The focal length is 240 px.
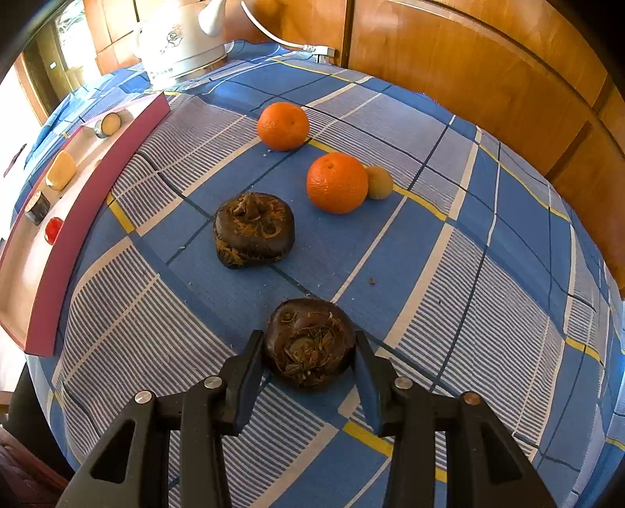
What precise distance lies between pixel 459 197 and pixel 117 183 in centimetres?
28.9

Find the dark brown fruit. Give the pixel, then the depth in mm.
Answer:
(308,343), 100 mm

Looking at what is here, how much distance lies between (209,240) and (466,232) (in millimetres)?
184

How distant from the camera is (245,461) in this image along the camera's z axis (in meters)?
0.092

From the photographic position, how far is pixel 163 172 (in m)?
0.162

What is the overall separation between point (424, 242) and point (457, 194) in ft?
0.227

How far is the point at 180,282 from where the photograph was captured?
13.0cm

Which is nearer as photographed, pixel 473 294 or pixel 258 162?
pixel 473 294

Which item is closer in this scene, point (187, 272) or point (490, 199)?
point (187, 272)

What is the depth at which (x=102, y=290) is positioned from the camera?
0.114 metres

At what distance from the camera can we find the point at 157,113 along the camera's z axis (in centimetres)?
18.5

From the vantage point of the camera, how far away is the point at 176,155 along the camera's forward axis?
17.2cm

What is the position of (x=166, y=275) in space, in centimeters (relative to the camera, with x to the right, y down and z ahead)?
(-8.7, 0.1, 13.1)

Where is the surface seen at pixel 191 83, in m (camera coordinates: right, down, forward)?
(-0.170, -0.279, 0.239)

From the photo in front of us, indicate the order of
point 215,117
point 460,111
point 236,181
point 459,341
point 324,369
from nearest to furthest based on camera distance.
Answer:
point 324,369, point 459,341, point 236,181, point 215,117, point 460,111

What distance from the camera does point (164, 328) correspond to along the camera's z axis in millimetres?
119

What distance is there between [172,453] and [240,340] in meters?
0.083

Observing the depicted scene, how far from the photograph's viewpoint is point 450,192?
0.550 feet
